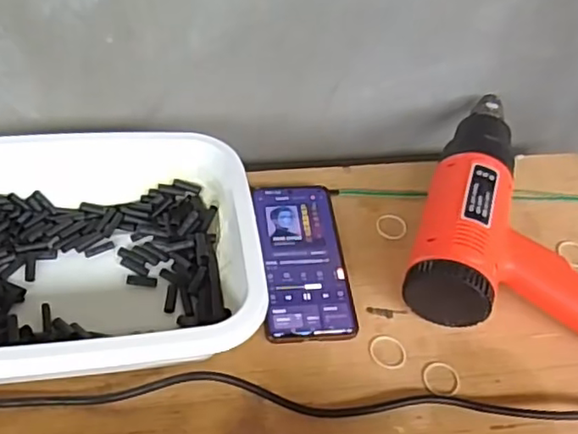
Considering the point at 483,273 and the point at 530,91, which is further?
the point at 530,91

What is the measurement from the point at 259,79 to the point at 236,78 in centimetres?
2.4

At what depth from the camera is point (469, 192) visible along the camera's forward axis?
533 millimetres

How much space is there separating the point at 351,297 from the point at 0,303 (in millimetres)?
285

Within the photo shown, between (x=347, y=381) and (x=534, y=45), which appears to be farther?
(x=534, y=45)

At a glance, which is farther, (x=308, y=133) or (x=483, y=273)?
(x=308, y=133)

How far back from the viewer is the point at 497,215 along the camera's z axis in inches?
20.94

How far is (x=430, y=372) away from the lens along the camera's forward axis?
49.5 cm

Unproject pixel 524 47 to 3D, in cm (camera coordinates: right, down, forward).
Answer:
(24.7, -17.8, 65.7)

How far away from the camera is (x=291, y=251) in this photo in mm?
552

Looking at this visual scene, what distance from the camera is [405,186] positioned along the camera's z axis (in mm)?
631

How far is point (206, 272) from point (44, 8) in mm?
272

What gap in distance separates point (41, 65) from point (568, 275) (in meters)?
0.505

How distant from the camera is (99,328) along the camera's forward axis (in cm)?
47.1

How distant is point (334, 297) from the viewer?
52.3 cm

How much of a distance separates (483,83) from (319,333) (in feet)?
1.166

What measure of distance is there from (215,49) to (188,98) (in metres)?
0.057

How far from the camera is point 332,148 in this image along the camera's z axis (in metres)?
0.699

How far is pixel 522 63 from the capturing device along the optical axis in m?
0.673

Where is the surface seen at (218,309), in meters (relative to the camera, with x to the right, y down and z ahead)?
(-0.056, 0.074, 0.485)

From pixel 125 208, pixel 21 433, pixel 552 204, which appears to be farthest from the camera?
pixel 552 204

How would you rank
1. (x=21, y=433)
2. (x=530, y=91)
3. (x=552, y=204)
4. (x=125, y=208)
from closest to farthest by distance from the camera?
1. (x=21, y=433)
2. (x=125, y=208)
3. (x=552, y=204)
4. (x=530, y=91)

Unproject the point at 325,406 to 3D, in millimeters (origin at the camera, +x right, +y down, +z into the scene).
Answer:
(28, 144, 469)
